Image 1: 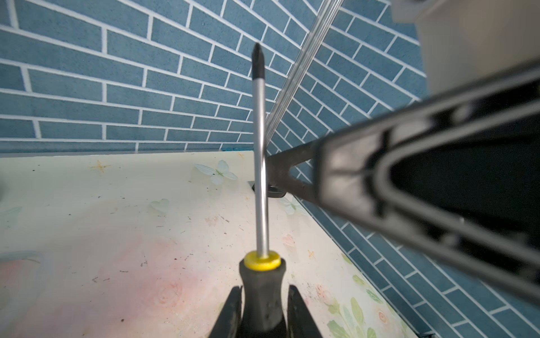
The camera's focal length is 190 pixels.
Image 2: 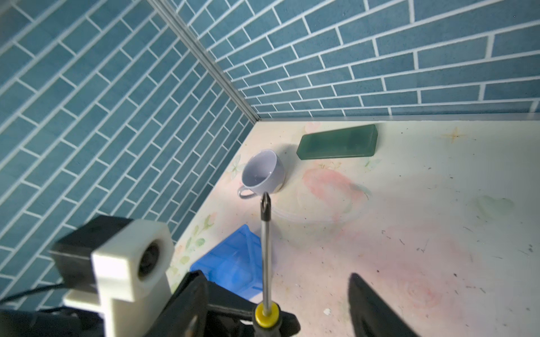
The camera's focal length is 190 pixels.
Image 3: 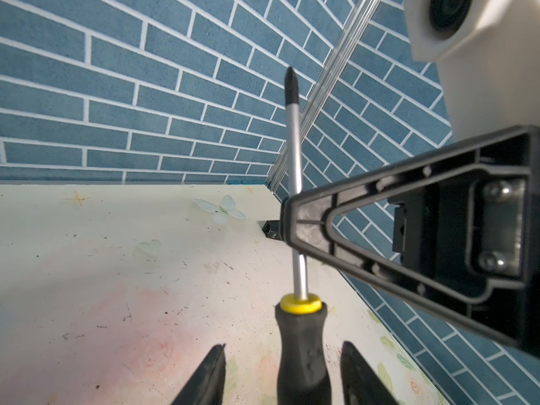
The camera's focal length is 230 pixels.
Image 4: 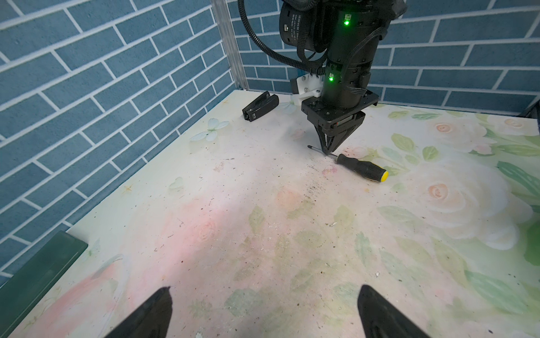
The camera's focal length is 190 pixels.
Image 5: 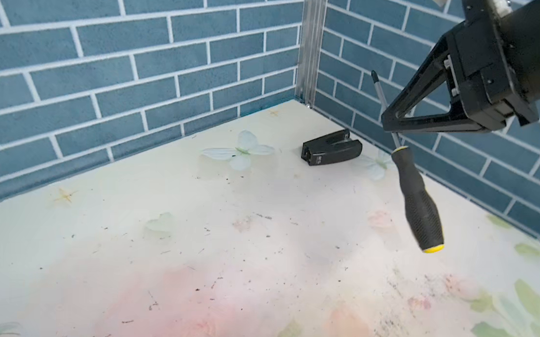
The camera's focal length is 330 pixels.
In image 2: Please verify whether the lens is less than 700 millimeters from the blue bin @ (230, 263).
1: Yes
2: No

1

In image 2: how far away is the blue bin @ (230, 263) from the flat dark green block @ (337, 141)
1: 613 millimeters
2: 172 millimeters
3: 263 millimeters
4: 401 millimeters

4

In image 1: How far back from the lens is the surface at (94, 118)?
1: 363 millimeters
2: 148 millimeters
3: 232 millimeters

1

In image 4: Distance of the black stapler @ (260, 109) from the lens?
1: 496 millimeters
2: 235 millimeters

1

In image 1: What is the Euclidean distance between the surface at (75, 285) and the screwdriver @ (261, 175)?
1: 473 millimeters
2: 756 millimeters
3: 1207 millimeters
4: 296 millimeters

4

